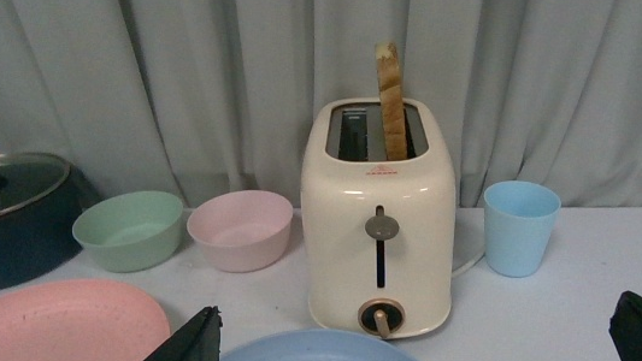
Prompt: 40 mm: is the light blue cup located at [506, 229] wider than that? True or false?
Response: true

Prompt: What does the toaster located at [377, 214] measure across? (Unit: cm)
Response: 11.9 cm

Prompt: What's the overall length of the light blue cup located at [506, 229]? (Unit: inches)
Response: 3.9 in

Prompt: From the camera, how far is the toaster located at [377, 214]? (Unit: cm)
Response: 35.3 cm

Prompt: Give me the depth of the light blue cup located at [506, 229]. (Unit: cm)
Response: 47.5 cm

